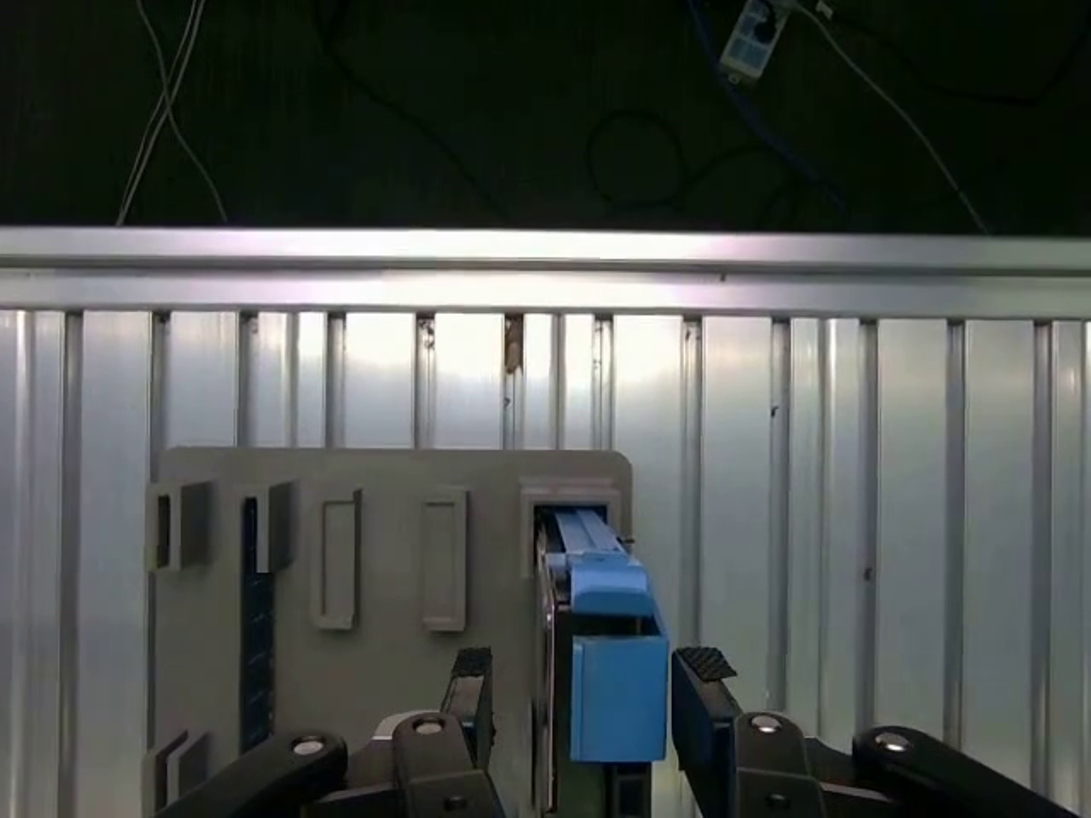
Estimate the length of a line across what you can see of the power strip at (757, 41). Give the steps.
Physical size ≈ 7.1 cm
Edge pixels: (734, 30), (773, 49)
Size in pixels = √((773 − 734)² + (49 − 30)²) = 43 px
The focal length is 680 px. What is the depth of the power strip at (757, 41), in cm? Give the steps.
Distance from the camera = focal length × physical size ÷ size in pixels = 680 × 7.1 ÷ 43 = 112.3 cm
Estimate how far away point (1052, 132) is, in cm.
113.4
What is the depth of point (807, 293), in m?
0.302
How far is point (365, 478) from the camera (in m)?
0.293
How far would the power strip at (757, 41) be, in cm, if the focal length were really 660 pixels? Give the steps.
Distance from the camera = focal length × physical size ÷ size in pixels = 660 × 7.1 ÷ 43 = 109.0 cm
